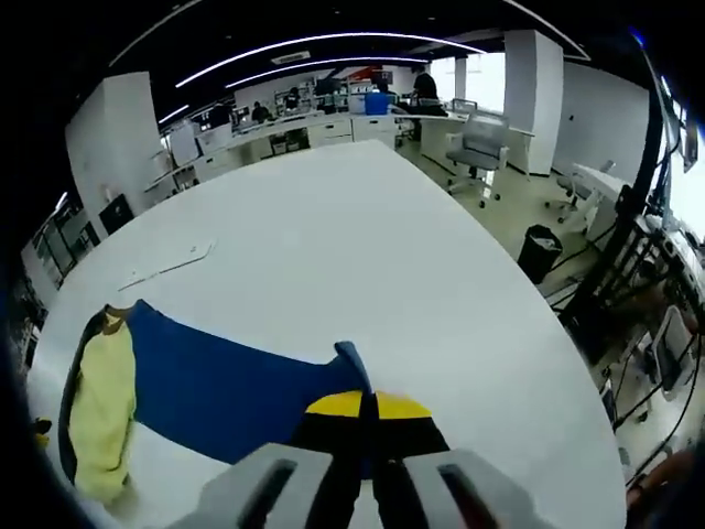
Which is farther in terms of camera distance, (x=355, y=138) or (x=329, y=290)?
(x=355, y=138)

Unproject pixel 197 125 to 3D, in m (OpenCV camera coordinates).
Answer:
(-1.667, -1.559, 1.461)

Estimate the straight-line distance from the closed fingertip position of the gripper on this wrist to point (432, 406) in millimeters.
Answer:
59

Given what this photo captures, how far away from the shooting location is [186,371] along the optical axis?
0.568ft

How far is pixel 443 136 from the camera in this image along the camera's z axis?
7.190 ft

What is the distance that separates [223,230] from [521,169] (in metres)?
3.82

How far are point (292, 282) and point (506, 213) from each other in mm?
2156

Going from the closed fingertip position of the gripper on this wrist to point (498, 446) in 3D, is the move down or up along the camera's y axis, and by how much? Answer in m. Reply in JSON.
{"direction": "down", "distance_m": 0.067}

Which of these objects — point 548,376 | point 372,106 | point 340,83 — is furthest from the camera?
point 340,83

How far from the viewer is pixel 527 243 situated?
1190mm

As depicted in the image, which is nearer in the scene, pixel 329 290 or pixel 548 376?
pixel 548 376

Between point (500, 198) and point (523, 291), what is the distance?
2.31 metres

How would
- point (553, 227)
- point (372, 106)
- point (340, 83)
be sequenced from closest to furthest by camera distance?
point (553, 227) → point (372, 106) → point (340, 83)

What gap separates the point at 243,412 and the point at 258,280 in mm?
161

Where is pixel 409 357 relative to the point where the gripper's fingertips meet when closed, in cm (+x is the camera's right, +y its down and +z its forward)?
(2.5, 0.8, 5.4)

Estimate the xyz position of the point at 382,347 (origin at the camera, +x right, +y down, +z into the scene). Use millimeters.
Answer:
(15, 56, 190)

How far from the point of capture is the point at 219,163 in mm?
1643

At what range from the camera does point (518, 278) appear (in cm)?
23.2

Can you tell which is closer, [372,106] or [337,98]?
[372,106]

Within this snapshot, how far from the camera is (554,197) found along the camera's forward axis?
211.1 centimetres

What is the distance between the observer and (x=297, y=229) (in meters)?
0.34

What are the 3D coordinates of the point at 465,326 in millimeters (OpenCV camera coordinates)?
(92, 42, 196)

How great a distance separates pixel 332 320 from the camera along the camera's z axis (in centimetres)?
21.4

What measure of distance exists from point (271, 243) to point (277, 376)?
0.21 metres

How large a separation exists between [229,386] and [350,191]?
14.90 inches

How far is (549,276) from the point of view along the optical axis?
1.26 m

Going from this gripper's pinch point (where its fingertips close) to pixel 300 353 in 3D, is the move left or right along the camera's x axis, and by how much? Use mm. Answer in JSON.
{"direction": "left", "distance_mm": 68}
